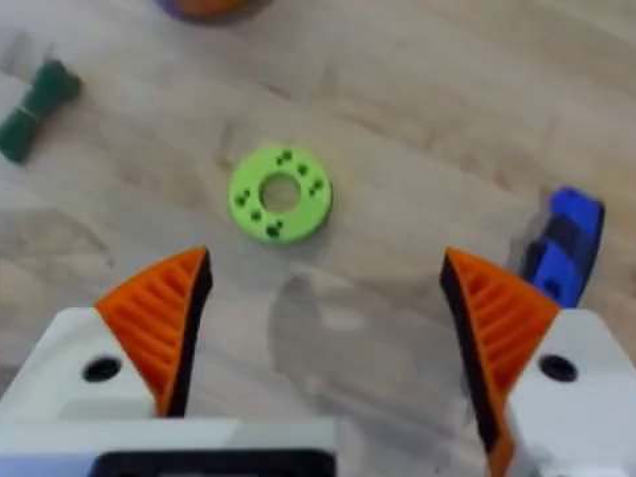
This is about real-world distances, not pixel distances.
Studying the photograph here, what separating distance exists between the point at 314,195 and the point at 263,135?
0.259 ft

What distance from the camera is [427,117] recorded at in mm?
443

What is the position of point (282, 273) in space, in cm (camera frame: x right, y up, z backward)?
(-3.1, -3.1, -43.4)

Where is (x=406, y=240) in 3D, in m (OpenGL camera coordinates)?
(0.079, -0.002, -0.434)

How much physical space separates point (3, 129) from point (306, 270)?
294 millimetres

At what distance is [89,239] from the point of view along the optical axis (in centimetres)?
44.0

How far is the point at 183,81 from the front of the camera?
1.483ft

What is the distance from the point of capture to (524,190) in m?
0.435

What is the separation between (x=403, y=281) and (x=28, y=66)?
1.329 feet

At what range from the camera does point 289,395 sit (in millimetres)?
425

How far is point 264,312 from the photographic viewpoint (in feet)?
1.415

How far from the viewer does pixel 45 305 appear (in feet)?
1.430

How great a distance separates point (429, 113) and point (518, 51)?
0.102 m

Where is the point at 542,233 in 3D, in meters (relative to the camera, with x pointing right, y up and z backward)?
(0.196, 0.004, -0.424)

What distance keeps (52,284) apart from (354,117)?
313mm

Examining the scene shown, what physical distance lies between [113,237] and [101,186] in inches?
1.95

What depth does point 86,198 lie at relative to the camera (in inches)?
17.48

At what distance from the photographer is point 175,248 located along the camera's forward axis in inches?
17.26
